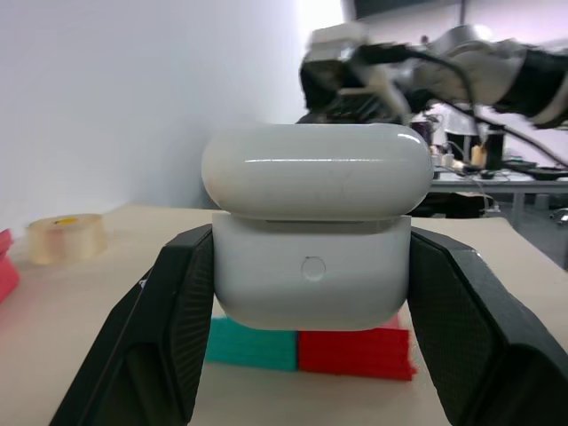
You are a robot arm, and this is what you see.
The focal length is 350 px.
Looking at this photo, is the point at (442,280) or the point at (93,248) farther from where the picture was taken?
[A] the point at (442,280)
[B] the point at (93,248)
B
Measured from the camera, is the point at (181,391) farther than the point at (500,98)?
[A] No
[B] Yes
A
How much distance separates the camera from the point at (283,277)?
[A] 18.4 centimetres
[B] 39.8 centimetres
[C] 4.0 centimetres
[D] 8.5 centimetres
D
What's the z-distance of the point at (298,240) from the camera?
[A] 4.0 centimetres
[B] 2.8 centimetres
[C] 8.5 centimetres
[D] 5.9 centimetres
C
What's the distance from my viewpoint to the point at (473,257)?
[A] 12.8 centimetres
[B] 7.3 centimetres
B
